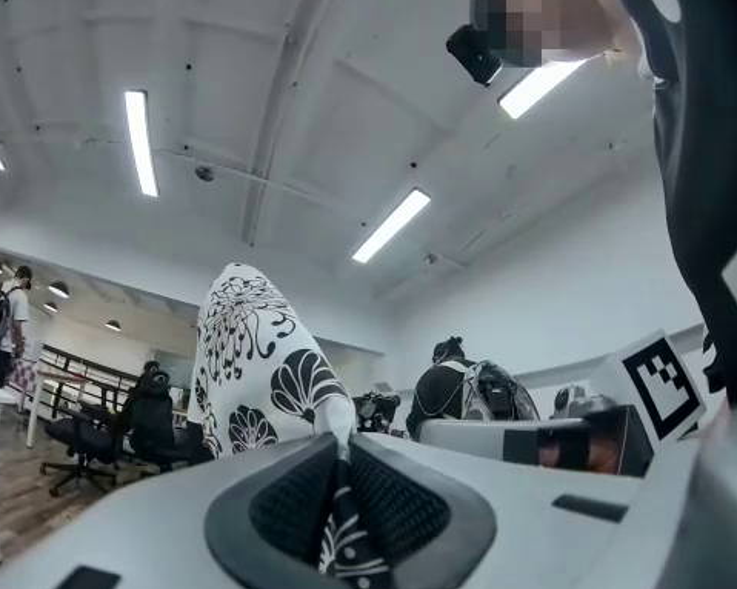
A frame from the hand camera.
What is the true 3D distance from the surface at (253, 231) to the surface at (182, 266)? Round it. 4 ft
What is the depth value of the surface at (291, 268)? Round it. 12 ft
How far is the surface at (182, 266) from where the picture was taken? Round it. 9 ft
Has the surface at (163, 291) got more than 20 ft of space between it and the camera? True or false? false
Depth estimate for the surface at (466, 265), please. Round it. 11 ft
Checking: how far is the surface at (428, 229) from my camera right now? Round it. 10 ft
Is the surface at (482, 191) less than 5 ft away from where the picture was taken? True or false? false
